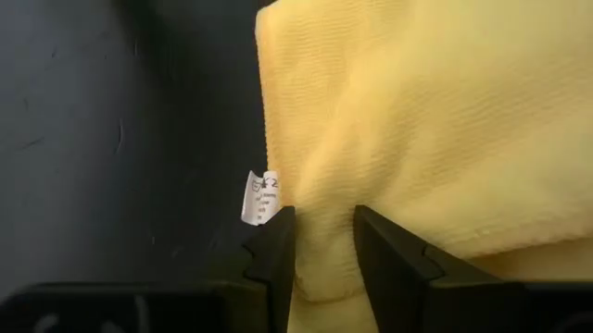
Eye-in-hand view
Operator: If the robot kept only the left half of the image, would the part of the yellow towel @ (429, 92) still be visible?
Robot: no
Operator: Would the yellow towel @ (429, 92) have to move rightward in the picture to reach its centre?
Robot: no
